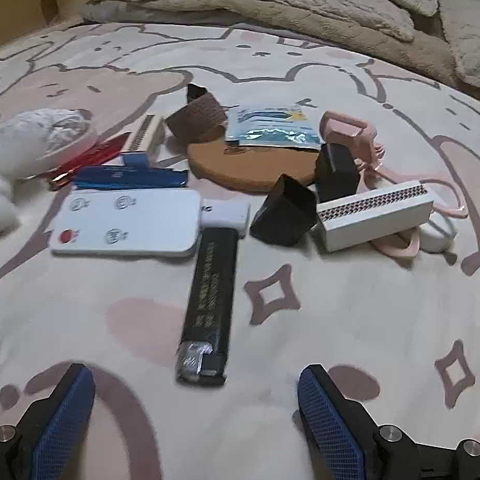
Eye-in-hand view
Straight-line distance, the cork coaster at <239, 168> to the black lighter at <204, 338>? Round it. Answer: 12 cm
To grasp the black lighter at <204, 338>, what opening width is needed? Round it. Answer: 2 cm
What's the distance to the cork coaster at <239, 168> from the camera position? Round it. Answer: 19 cm
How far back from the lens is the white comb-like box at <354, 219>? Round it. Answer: 14 cm
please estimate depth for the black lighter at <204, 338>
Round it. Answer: 12 cm
